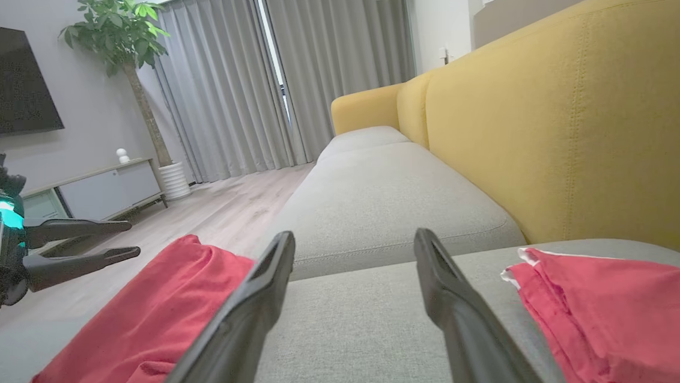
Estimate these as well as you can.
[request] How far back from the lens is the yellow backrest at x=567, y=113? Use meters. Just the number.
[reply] 0.433
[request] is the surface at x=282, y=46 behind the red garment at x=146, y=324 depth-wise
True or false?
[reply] True
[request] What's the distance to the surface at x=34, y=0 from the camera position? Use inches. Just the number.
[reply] 91.6
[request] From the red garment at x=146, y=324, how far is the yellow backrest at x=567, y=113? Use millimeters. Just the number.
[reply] 590
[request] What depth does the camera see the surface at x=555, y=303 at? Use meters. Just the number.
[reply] 0.209
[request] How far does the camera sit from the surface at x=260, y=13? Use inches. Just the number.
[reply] 131.4
